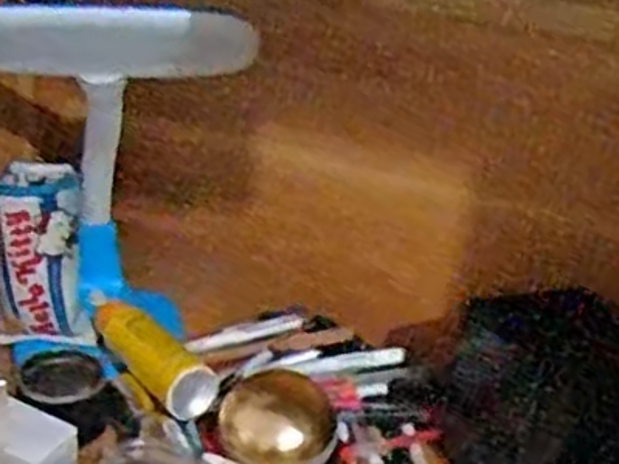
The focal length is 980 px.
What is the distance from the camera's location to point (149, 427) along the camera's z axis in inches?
28.70

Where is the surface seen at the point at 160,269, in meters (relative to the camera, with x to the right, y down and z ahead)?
(-0.135, 0.034, 0.888)

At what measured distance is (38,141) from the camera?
861mm

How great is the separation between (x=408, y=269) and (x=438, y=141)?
0.381ft

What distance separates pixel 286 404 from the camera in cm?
73.0

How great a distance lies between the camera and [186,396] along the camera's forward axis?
2.452 feet

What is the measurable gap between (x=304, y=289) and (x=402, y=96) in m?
0.193

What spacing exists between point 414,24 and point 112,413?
405mm

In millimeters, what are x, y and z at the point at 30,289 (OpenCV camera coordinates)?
(-237, 49, 816)

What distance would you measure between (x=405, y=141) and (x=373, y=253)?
0.105 metres

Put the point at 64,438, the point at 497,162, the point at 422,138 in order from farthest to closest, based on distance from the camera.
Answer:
the point at 422,138, the point at 497,162, the point at 64,438

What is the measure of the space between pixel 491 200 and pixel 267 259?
217 mm

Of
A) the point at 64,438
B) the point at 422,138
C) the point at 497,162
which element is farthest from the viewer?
the point at 422,138

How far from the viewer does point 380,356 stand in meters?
0.830

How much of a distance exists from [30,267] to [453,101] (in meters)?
0.386

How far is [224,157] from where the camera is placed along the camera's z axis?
0.867m

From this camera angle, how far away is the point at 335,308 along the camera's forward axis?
91.2 centimetres

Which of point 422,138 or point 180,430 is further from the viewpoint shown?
point 422,138

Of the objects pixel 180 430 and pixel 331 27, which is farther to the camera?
pixel 331 27

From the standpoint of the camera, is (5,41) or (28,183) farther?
(28,183)

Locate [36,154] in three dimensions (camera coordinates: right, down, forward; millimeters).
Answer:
(-246, -70, 867)

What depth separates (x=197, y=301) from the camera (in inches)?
35.58

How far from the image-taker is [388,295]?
35.62 inches
